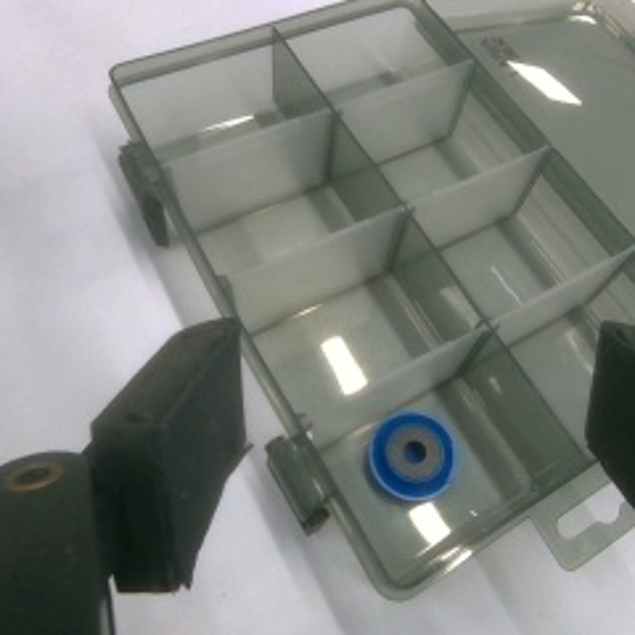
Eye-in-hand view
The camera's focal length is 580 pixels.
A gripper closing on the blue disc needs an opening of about 2.7 cm.
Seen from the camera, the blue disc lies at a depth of 18.6 cm.
